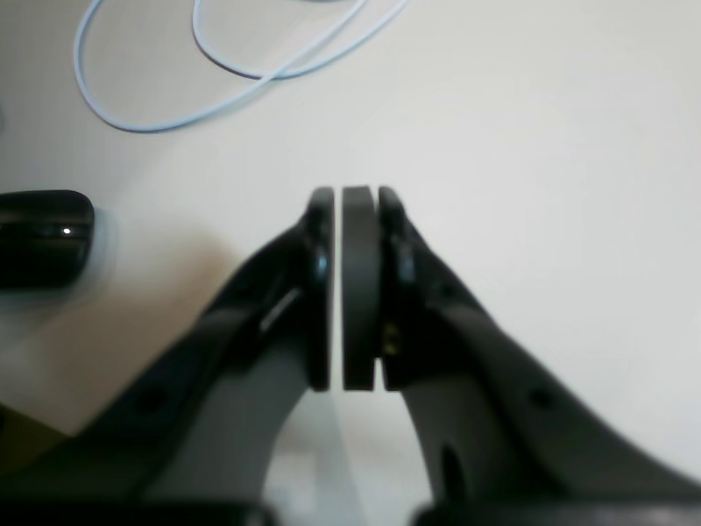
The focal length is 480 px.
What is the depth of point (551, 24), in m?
0.237
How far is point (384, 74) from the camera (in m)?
0.258
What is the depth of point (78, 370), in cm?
25.5
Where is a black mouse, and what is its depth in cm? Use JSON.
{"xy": [12, 239], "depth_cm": 26.5}
